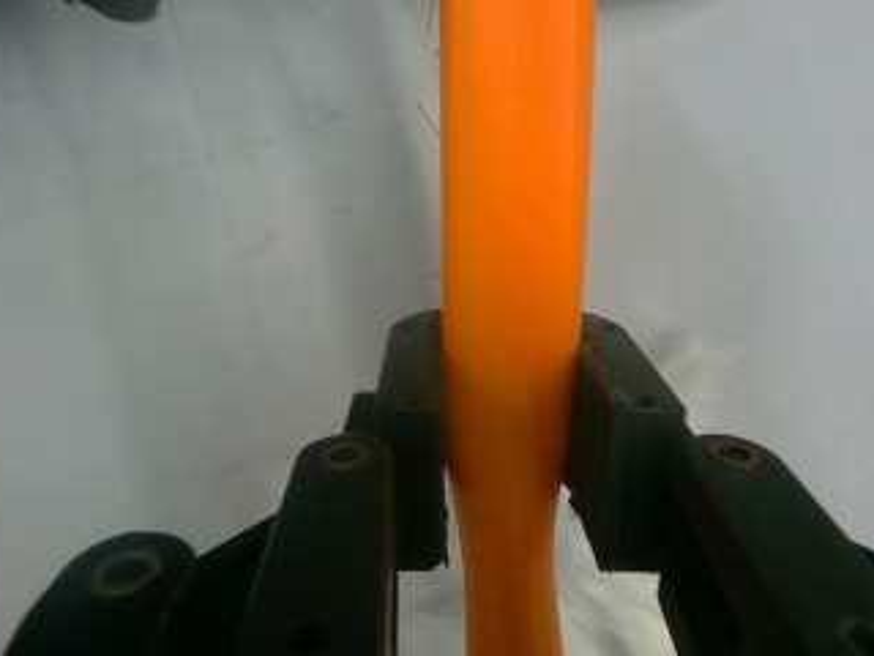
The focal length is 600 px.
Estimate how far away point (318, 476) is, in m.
0.067
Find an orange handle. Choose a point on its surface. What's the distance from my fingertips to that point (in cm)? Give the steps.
Where the fingertips would meet: pixel (496, 362), depth: about 11.2 cm
Orange handle: pixel (517, 42), depth: about 7.8 cm
Ahead = object depth - fingertip depth = 7.8 - 11.2 = -3.4 cm
Right of the fingertips: about 0.0 cm
Down from the fingertips: about -4.4 cm
Total distance = sqrt(ahead^2 + right^2 + down^2) = sqrt((-3.4)^2 + 0.0^2 + (-4.4)^2) = 5.6 cm
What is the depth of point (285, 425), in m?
0.204
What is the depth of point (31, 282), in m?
0.214
